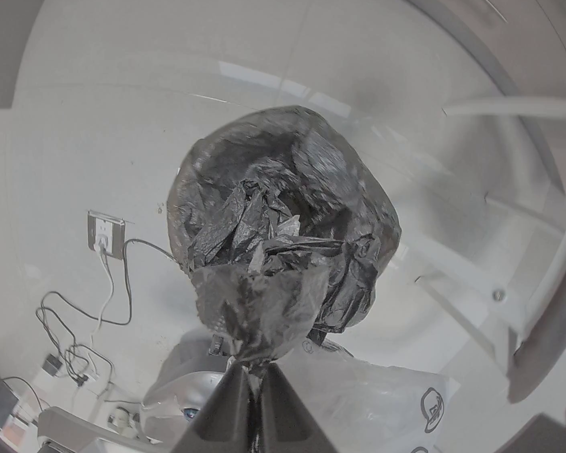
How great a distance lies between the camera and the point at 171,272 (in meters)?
0.485

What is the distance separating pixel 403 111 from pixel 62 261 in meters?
1.031

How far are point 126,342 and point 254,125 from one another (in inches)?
32.20

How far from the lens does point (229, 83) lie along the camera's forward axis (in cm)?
37.4

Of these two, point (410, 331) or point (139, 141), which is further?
point (410, 331)

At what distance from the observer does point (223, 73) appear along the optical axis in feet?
1.197

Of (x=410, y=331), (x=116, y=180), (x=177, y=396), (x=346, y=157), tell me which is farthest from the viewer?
(x=410, y=331)

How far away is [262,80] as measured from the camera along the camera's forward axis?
1.252 ft

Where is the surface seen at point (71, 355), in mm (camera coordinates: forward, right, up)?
(528, -953, -570)

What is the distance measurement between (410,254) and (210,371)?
60.5 cm

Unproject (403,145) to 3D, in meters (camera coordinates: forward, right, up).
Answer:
(0.462, 0.291, 0.197)

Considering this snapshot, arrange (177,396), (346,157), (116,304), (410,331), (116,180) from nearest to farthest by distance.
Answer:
(346,157) → (177,396) → (116,180) → (116,304) → (410,331)

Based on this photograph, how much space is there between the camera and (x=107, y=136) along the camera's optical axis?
0.357 meters

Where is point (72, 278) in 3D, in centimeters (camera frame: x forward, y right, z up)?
(44.1, -66.2, -14.5)

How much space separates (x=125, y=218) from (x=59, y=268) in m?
0.358

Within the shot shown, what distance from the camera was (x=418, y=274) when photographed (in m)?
0.594

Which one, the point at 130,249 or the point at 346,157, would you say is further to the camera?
the point at 130,249

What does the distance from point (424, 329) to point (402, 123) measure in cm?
74.4

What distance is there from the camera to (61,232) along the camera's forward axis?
15.59 inches

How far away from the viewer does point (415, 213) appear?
0.522 metres

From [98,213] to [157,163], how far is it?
216 mm

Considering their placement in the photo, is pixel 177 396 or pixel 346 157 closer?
pixel 346 157

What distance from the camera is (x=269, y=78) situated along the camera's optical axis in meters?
0.382
